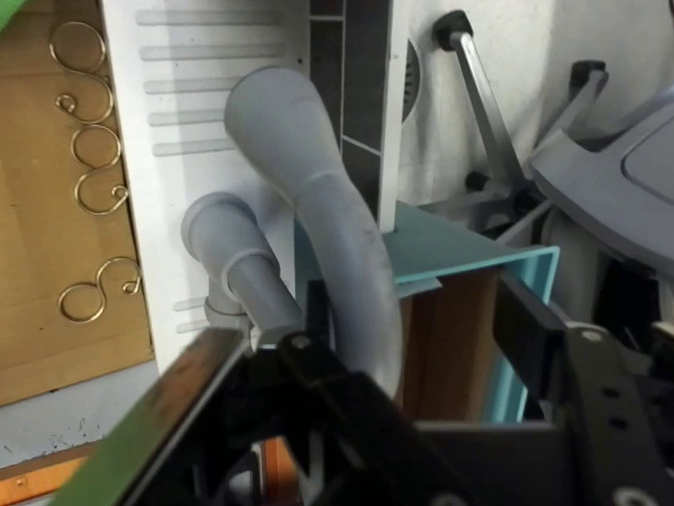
Give the 3D distance separating the point at 202,71 and the surface at 344,218. -> 20.6 centimeters
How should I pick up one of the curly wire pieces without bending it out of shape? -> Pinch it gently, without pulling
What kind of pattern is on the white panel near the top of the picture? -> Parallel raised grey bars
does the surface at 357,198 sit closer to the lens than the point at 202,71 does -> yes
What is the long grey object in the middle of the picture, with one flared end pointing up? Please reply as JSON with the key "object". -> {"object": "curved grey plastic pipe"}
